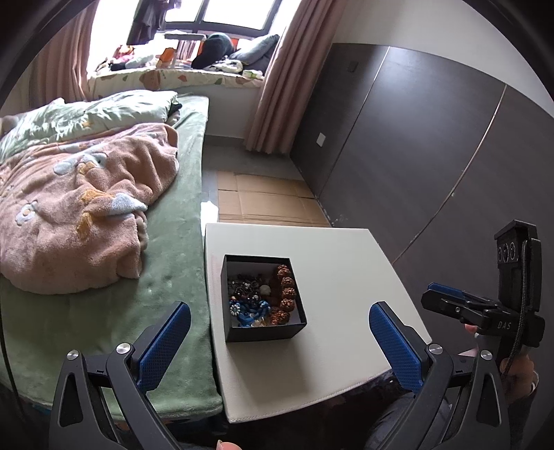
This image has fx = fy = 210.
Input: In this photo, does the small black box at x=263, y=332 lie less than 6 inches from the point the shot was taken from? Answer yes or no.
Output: no
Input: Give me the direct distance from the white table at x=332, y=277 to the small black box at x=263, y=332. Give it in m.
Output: around 0.210 metres
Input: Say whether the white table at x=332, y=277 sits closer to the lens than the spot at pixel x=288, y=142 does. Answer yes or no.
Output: yes
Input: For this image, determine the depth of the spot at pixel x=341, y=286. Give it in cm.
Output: around 40.6 centimetres
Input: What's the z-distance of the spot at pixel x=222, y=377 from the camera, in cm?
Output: around 22.9 centimetres
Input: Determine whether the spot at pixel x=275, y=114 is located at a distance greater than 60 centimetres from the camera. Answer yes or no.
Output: yes
